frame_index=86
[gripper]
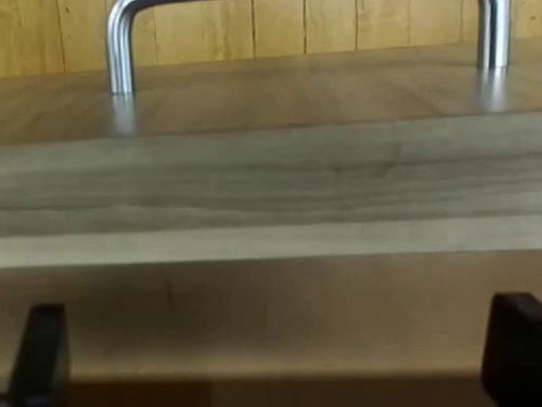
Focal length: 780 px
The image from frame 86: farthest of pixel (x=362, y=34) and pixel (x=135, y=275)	pixel (x=362, y=34)
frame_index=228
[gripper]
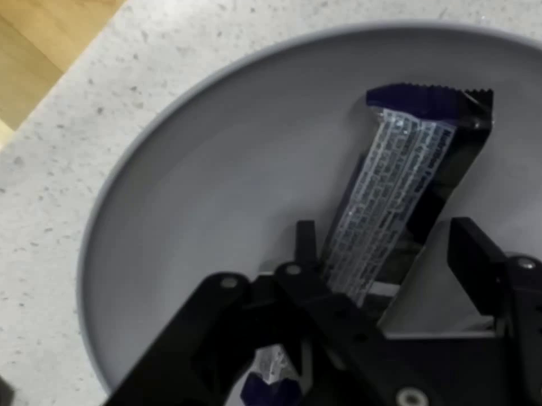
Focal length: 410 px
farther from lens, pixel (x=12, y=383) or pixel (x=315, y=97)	pixel (x=12, y=383)
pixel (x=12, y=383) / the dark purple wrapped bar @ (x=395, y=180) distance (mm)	221
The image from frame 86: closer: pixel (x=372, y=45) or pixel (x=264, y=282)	pixel (x=264, y=282)
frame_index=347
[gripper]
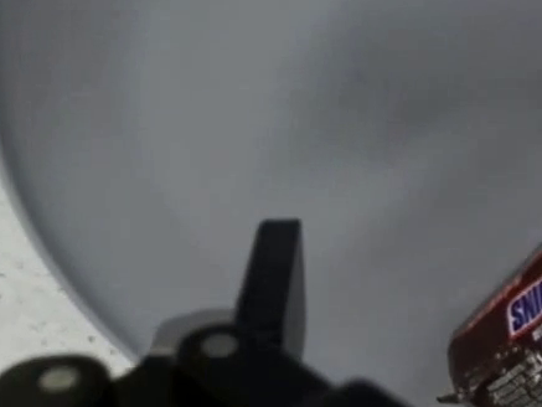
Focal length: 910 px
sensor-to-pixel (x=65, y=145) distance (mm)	223
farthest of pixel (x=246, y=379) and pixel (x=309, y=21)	pixel (x=309, y=21)
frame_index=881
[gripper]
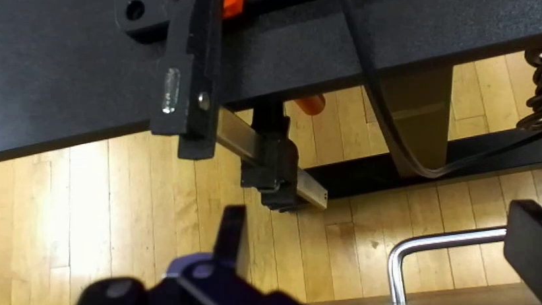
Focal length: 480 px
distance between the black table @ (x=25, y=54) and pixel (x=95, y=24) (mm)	46
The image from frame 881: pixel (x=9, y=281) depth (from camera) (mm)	1150
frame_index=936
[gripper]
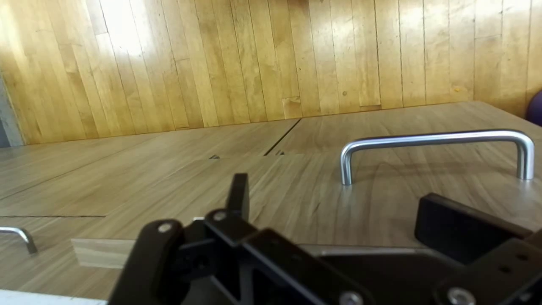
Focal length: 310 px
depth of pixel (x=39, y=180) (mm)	634
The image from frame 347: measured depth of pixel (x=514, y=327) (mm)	233
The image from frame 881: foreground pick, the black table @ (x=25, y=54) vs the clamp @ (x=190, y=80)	clamp
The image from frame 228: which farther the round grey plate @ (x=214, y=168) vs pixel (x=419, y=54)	round grey plate @ (x=214, y=168)
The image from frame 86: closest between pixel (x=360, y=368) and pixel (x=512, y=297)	pixel (x=512, y=297)
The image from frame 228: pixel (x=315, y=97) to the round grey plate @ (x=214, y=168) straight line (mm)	49
